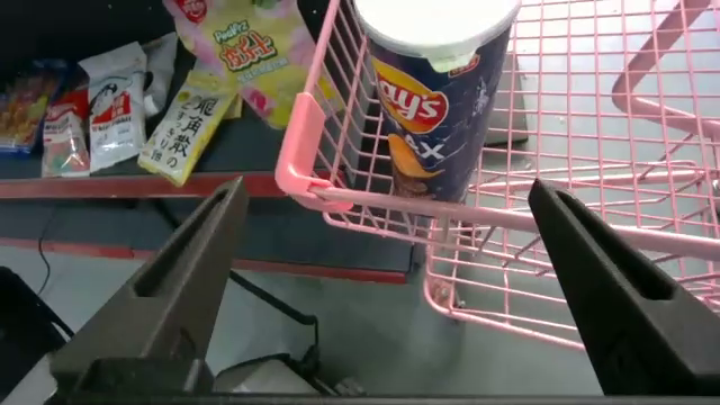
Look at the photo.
### Is the can at (429, 113) or the point at (205, 290) the nearer one?
point at (205, 290)

### Need depth of the point at (159, 73) from the camera. Use cm.
67.8

### What is the depth value of the point at (440, 287)? Use cm.
79.2

### What distance is the point at (185, 313) from the camera at? Use cm.
7.7

### Of the two, the point at (180, 123) and the point at (223, 234), which is closest to the camera?
point at (223, 234)

### So how far is the can at (429, 113) from the point at (223, 234)? Use cm.
11.8

### how far is it the point at (440, 287) to the point at (183, 135)
Use cm.
57.4

